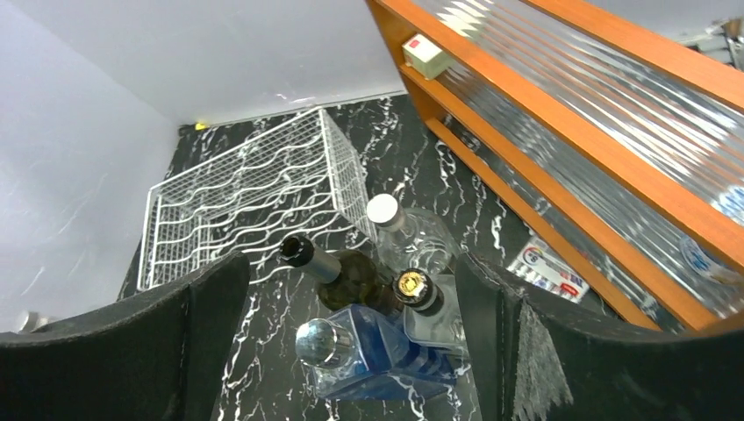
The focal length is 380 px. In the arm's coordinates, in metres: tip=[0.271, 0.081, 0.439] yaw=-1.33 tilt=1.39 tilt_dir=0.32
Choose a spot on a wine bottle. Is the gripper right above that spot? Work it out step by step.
Wine bottle: pixel (352, 284)
Where the gripper would land: (497, 369)
Gap right in the picture ≈ -0.110 m
Gap up in the picture ≈ 0.071 m
Picture right, in the arm's axes = (cos(yaw), sin(yaw)) = (cos(-1.33), sin(-1.33)) = (0.238, -0.971)
Picture up, in the arm's axes = (-sin(yaw), cos(yaw)) = (0.971, 0.238)
Move = gap right * picture right + gap up * picture up = -0.110 * (0.238, -0.971) + 0.071 * (0.971, 0.238) = (0.043, 0.124) m
Goal = tip + move = (0.271, 0.081) + (0.043, 0.124) = (0.314, 0.205) m
Length of the move = sqrt(0.043^2 + 0.124^2) = 0.131 m
Lined up (within 0.02 m)? 0.131 >= 0.02, so no
